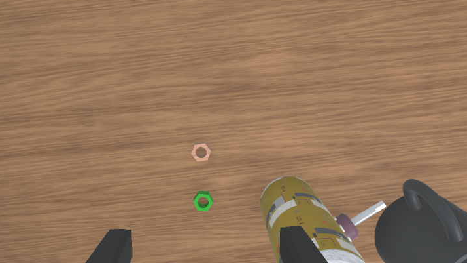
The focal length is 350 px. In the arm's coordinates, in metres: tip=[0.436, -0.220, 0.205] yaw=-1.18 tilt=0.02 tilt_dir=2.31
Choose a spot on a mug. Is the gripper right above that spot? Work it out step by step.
Mug: pixel (426, 233)
Spot straight below the gripper: (211, 120)
Gap right in the image ≈ 0.171 m
Gap up in the image ≈ -0.083 m
Image right, in the arm's axes = (cos(yaw), sin(yaw)) = (cos(-1.18), sin(-1.18)) = (0.381, -0.925)
Image up, in the arm's axes = (-sin(yaw), cos(yaw)) = (0.925, 0.381)
Move = gap right × image right + gap up × image up = 0.171 × (0.381, -0.925) + (-0.083) × (0.925, 0.381) = (-0.012, -0.190) m
New position = tip + move = (0.436, -0.220) + (-0.012, -0.190) = (0.424, -0.410) m
Distance to move = √((-0.012)² + (-0.190)²) = 0.190 m
Lined up (within 0.02 m)? 0.190 ≥ 0.02, so no
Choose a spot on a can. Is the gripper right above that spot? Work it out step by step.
Can: pixel (307, 213)
Spot straight below the gripper: (211, 120)
Gap right in the image ≈ 0.069 m
Gap up in the image ≈ -0.053 m
Image right, in the arm's axes = (cos(yaw), sin(yaw)) = (cos(-1.18), sin(-1.18)) = (0.381, -0.925)
Image up, in the arm's axes = (-sin(yaw), cos(yaw)) = (0.925, 0.381)
Move = gap right × image right + gap up × image up = 0.069 × (0.381, -0.925) + (-0.053) × (0.925, 0.381) = (-0.023, -0.084) m
New position = tip + move = (0.436, -0.220) + (-0.023, -0.084) = (0.413, -0.304) m
Distance to move = √((-0.023)² + (-0.084)²) = 0.087 m
Lined up (within 0.02 m)? 0.087 ≥ 0.02, so no
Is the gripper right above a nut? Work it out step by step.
Nut: pixel (199, 157)
Spot straight below the gripper: (211, 120)
Gap right in the image ≈ -0.011 m
Gap up in the image ≈ -0.033 m
Image right, in the arm's axes = (cos(yaw), sin(yaw)) = (cos(-1.18), sin(-1.18)) = (0.381, -0.925)
Image up, in the arm's axes = (-sin(yaw), cos(yaw)) = (0.925, 0.381)
Move = gap right × image right + gap up × image up = -0.011 × (0.381, -0.925) + (-0.033) × (0.925, 0.381) = (-0.035, -0.002) m
New position = tip + move = (0.436, -0.220) + (-0.035, -0.002) = (0.401, -0.222) m
Distance to move = √((-0.035)² + (-0.002)²) = 0.035 m
Lined up (within 0.02 m)? 0.035 ≥ 0.02, so no
